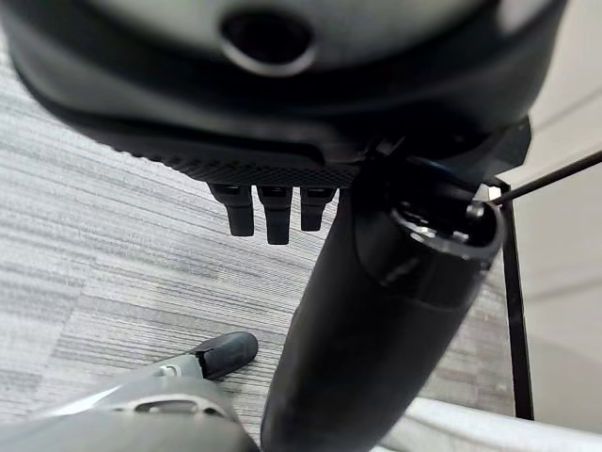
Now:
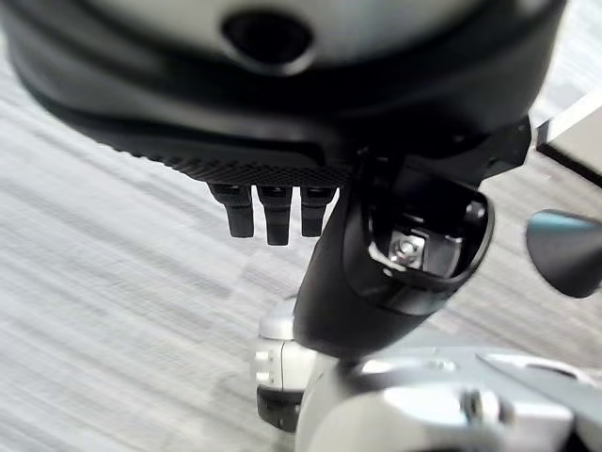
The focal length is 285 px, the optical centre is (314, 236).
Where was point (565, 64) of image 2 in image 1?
hidden
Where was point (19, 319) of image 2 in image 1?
out of view
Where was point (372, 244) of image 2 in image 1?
moved
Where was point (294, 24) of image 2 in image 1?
on the gripper
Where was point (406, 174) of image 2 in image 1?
on the gripper
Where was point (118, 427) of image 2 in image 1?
out of view
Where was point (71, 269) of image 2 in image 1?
out of view
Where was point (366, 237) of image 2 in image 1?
moved
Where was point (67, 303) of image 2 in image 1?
out of view
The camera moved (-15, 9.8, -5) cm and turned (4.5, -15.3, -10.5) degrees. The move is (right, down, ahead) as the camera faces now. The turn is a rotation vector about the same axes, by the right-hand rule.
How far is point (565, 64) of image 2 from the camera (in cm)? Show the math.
Same point in image 1: hidden, so can't triangulate
Depth ≈ 91.0 cm
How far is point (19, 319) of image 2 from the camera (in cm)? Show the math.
Same point in image 1: out of view, so can't triangulate
Depth ≈ 47.6 cm
